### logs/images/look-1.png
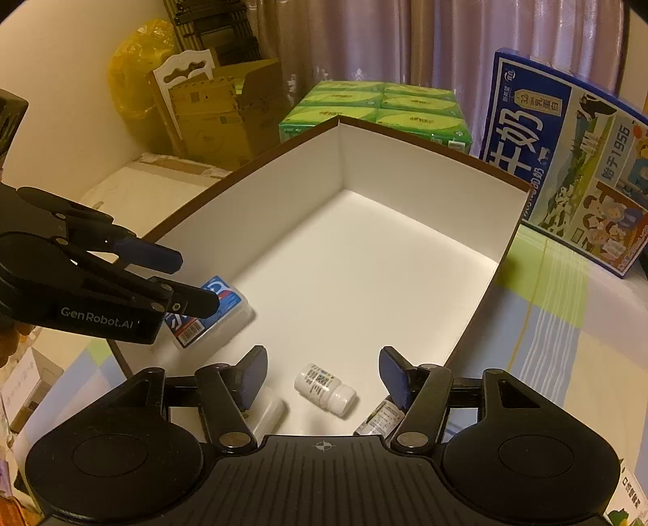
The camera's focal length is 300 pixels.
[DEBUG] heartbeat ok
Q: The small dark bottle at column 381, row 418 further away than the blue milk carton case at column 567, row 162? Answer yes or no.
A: no
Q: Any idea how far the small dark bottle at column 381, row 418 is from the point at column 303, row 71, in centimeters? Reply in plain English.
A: That's roughly 170.3 cm.
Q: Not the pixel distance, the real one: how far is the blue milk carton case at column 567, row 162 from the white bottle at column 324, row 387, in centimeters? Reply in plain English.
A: Just about 37.3 cm.
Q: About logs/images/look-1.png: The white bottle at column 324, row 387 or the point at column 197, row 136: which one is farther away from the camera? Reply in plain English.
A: The farther one is the point at column 197, row 136.
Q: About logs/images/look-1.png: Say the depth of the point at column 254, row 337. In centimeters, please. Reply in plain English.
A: It's 29.8 cm away.
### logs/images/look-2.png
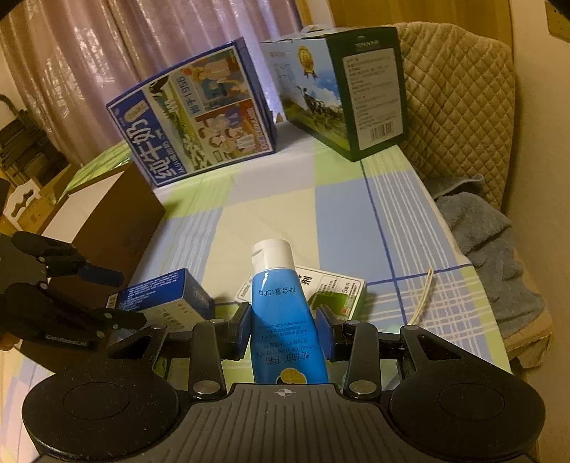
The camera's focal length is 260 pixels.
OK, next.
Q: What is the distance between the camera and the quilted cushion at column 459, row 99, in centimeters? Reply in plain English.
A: About 45.0 cm.
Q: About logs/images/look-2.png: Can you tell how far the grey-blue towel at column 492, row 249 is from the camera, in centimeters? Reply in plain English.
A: It's about 47.8 cm away.
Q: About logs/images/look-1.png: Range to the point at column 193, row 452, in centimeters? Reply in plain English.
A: It's 5.0 cm away.
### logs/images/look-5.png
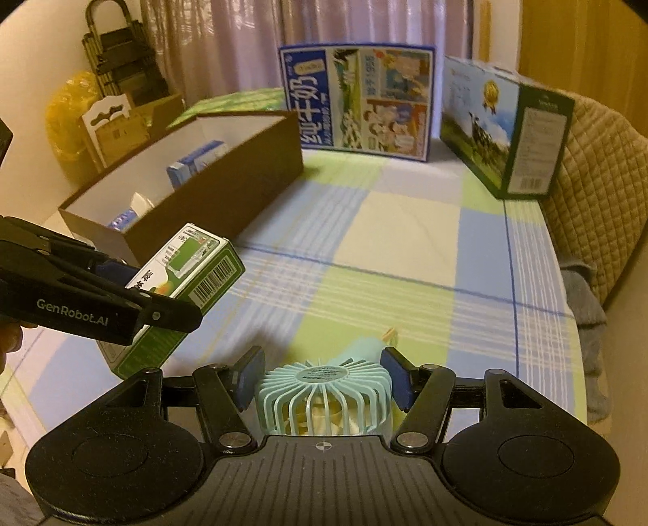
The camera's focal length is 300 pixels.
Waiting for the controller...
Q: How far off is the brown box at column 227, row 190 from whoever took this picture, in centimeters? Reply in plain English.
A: About 36.3 cm.
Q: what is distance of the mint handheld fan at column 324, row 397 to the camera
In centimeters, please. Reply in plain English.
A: I'd estimate 11.2 cm.
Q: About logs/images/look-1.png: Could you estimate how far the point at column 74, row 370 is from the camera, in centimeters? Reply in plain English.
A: The depth is 27.3 cm.
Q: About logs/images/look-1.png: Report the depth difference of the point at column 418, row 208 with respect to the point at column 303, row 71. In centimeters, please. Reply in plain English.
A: Close to -101.3 cm.
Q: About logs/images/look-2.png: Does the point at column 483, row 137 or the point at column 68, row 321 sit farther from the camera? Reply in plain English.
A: The point at column 483, row 137 lies farther out.
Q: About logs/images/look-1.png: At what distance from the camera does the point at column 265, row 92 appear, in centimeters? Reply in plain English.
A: Around 94.1 cm.
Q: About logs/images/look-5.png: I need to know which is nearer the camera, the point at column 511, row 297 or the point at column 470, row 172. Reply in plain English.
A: The nearer one is the point at column 511, row 297.
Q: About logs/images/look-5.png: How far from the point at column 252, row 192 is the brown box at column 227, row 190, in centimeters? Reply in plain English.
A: ~5.6 cm
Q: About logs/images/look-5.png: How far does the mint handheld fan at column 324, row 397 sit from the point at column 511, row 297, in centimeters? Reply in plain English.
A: Somewhere around 29.6 cm.
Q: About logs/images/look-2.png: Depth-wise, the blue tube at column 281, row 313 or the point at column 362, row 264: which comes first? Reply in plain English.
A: Should be the blue tube at column 281, row 313.
